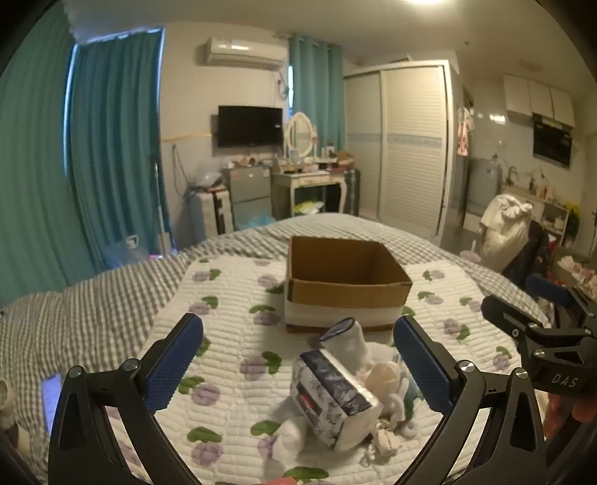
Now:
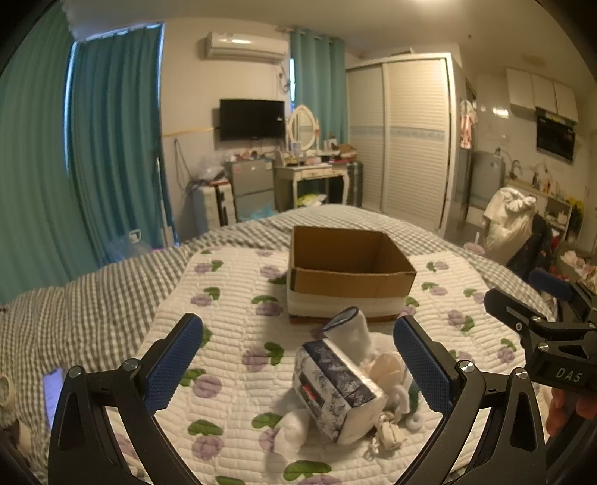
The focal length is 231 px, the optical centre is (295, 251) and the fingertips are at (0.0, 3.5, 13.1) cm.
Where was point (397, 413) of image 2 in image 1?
[393, 420]
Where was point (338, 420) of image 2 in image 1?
[335, 428]
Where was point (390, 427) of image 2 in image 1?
[385, 434]
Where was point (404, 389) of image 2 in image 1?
[399, 397]
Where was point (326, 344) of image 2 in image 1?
[323, 354]
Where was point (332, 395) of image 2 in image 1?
[329, 404]
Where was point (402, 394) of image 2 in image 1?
[397, 402]
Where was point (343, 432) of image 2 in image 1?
[340, 439]
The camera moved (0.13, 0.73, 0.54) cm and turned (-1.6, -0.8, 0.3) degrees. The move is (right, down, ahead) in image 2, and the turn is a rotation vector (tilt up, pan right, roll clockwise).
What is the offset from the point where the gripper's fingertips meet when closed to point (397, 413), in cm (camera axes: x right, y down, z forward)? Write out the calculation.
Same point in image 1: (393, 420)
Lens distortion: too large to triangulate
Estimated depth ~ 20.2 cm
Right of the camera ~ 12.0 cm
Down from the camera ~ 19.1 cm
Offset = (right, down, depth) - fingertips = (12.0, 19.1, 20.2) - (0.0, 3.5, 13.1) = (12.0, 15.6, 7.1) cm
Would closing now pinch that exact spot? no
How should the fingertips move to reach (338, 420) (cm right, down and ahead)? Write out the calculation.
Same point in image 1: (335, 428)
Lens distortion: too large to triangulate
Estimated depth ~ 17.8 cm
Right of the camera ~ 4.2 cm
Down from the camera ~ 16.6 cm
Offset = (right, down, depth) - fingertips = (4.2, 16.6, 17.8) - (0.0, 3.5, 13.1) = (4.2, 13.1, 4.7) cm
Would closing now pinch that exact spot? no
